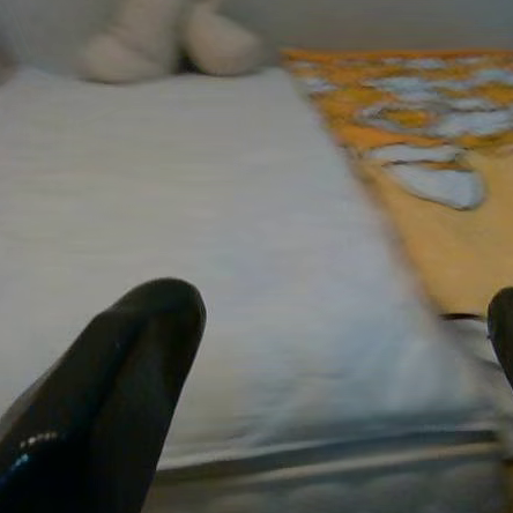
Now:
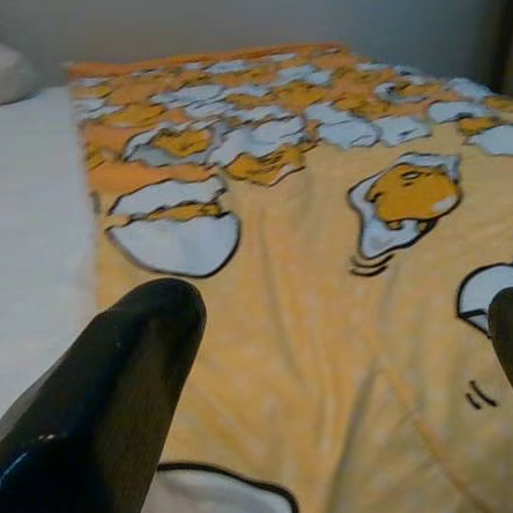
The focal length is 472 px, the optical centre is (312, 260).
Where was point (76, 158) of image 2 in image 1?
[315, 120]
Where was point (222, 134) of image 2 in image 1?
[436, 116]
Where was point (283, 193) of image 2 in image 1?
[512, 164]
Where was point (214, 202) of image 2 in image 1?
[455, 162]
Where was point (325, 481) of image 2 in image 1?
out of view
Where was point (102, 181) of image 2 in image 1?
[353, 136]
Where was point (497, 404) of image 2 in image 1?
out of view
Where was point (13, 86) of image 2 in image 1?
[248, 62]
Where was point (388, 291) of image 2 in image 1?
out of view
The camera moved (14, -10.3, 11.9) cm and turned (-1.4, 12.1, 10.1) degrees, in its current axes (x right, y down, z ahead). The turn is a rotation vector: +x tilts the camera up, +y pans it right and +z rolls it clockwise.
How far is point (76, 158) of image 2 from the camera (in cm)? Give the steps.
Match in image 1: (315, 120)
Lens distortion: small
Without the rotation = (315, 120) rotated by (1.4, -12.1, -10.1) degrees = (187, 114)
Parallax in x = 187 − 76 = 111 px
Pixels from centre = 187 − 312 = -125 px
Depth = (focal length × move right − pixels from centre × move ahead) ÷ parallax = (472 × 14 − (-125) × 11.9) ÷ 111 = (6608 − (-1487.5)) ÷ 111 = 8095.5 ÷ 111 = 72.9 cm
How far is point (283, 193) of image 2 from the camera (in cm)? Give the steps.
Match in image 1: (512, 164)
Lens distortion: small
Without the rotation = (512, 164) rotated by (1.4, -12.1, -10.1) degrees = (385, 135)
Parallax in x = 385 − 283 = 102 px
Pixels from centre = 385 − 312 = 73 px
Depth = (focal length × move right − pixels from centre × move ahead) ÷ parallax = (472 × 14 − 73 × 11.9) ÷ 102 = (6608 − 868.7) ÷ 102 = 5739.3 ÷ 102 = 56.3 cm
